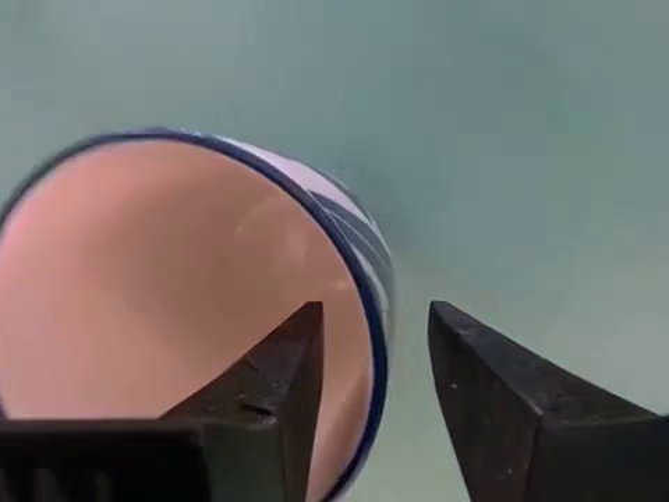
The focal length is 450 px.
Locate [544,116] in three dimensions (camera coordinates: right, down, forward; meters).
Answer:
(0.075, -0.048, 0.160)

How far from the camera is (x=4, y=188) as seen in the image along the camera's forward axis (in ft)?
0.71

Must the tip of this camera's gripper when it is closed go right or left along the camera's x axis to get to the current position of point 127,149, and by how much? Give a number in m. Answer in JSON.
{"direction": "left", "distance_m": 0.049}

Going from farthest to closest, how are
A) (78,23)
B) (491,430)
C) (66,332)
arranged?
(78,23), (66,332), (491,430)

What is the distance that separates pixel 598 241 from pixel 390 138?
85mm

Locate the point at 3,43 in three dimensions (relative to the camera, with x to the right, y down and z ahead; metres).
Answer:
(-0.149, -0.093, 0.204)

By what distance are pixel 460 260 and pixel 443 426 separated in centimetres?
6.9

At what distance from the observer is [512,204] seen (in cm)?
16.6

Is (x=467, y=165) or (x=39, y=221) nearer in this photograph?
(x=39, y=221)

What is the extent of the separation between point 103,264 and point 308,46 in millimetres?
118

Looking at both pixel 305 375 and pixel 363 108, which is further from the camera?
pixel 363 108

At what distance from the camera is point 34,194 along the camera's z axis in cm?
8.4

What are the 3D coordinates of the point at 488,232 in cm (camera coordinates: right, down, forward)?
(5.8, -0.7, 17.0)

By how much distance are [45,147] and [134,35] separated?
0.220ft

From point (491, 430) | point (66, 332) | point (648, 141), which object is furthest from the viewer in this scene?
point (648, 141)

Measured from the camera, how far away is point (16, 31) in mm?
202

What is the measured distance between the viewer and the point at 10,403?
0.306 feet

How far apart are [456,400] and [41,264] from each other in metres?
0.09

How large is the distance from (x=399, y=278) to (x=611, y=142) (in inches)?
3.54

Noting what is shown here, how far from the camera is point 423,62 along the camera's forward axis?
0.17 m

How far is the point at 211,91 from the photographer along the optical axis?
7.30 inches

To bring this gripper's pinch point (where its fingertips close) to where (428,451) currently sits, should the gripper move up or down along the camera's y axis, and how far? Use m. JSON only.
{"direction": "down", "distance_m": 0.065}

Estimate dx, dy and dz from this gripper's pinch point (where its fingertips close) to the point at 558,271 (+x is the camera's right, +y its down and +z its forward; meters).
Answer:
(0.071, -0.011, 0.057)

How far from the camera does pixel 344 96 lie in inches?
6.85

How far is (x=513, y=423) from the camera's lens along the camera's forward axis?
0.07 meters

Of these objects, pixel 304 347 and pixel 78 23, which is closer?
pixel 304 347

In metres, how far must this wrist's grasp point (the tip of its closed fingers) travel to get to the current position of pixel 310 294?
0.07
